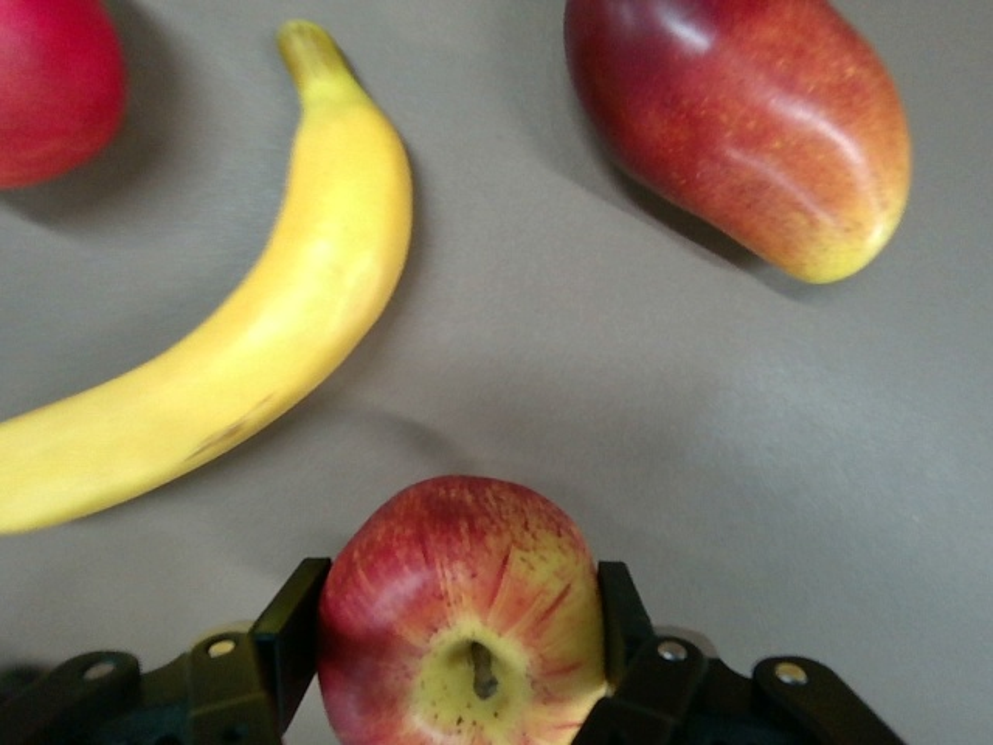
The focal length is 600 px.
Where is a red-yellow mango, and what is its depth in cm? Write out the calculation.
Location: (747, 126)
Edges: (605, 142), (909, 142)
Size in the image = 909 - 605 = 304 px
Actual size ~ 8.4 cm
Depth = focal length * actual size / size in the image = 600 * 8.4 / 304 = 16.6 cm
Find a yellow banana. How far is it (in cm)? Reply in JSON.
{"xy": [233, 357], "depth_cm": 17.1}
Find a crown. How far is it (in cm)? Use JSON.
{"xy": [47, 76], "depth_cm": 14.9}
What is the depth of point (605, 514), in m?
0.221
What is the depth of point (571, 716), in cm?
13.0
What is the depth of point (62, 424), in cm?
17.4
